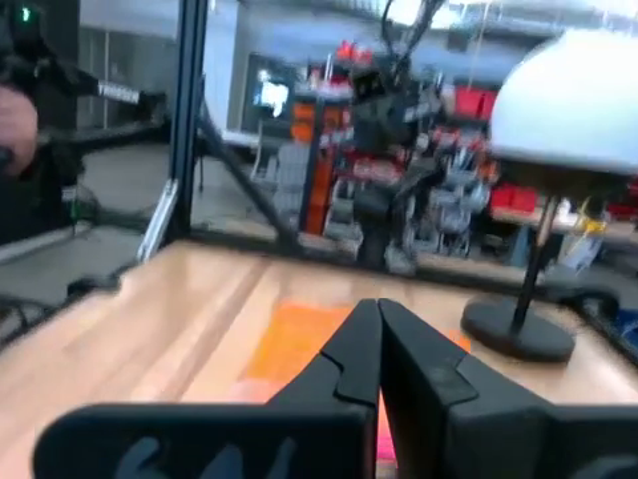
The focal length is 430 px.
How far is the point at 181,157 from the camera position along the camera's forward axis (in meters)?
0.781

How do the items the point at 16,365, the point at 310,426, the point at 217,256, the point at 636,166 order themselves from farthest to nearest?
the point at 217,256, the point at 636,166, the point at 16,365, the point at 310,426

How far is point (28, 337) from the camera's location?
44.8cm

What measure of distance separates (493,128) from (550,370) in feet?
1.053

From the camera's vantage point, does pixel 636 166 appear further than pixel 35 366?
Yes

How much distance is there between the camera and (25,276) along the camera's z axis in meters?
2.624

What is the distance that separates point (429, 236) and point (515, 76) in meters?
2.103

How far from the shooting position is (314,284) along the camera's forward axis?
71.1cm

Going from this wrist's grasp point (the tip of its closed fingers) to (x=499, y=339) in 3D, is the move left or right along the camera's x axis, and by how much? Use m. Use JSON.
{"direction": "right", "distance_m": 0.224}

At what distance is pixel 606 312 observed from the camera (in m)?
0.752

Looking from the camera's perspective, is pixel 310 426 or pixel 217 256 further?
pixel 217 256

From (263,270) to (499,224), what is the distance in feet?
7.111

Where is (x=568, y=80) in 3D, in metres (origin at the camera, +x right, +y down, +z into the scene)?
(0.285, -0.181, 0.475)

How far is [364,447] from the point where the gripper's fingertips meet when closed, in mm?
74

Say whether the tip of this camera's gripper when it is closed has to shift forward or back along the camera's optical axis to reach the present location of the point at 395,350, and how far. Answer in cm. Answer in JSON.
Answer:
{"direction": "back", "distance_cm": 2.8}

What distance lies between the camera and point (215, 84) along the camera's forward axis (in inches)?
193.16

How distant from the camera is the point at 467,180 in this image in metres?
2.427

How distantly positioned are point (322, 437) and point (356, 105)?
1.930 feet

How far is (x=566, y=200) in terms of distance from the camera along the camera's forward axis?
53.0 centimetres

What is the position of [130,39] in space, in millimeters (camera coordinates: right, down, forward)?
(-1936, -2064, 4461)

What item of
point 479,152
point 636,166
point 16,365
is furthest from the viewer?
point 479,152

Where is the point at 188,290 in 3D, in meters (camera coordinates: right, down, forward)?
(-0.185, 0.073, 0.613)

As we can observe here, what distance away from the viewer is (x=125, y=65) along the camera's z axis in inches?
178.52

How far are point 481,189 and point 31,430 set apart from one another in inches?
94.67

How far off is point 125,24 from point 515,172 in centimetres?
498.0

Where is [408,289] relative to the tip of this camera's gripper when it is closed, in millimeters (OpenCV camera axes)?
(143, 68, 635)

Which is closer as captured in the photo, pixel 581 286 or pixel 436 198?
pixel 581 286
